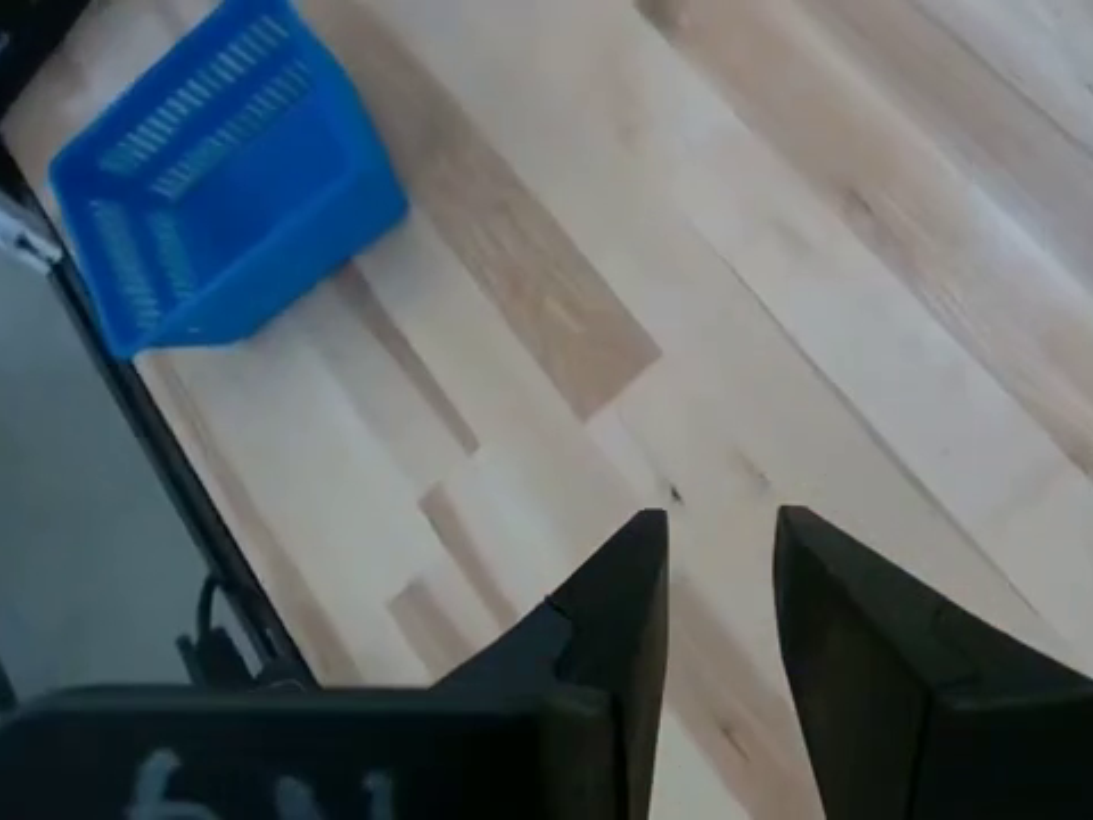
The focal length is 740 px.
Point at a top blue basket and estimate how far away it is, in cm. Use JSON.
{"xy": [226, 190], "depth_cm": 41.0}
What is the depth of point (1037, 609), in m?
0.264
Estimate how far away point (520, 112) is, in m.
0.361
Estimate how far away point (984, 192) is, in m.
0.282
